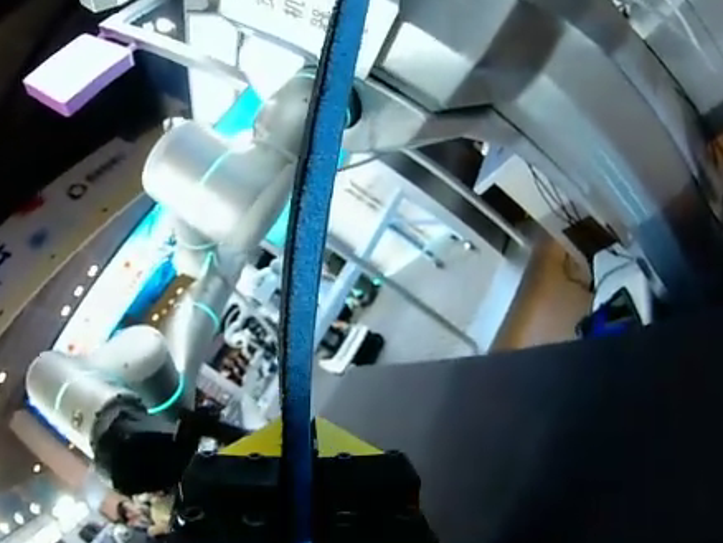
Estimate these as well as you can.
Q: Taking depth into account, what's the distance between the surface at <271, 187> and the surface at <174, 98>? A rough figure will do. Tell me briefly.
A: About 200 inches apart.
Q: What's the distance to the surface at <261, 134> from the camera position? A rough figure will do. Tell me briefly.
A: Its depth is about 17 inches.
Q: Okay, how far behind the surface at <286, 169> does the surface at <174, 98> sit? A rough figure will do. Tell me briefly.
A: The surface at <174, 98> is 144 inches farther back.
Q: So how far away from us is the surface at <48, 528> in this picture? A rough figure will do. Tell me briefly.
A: The camera is 117 inches from the surface at <48, 528>.
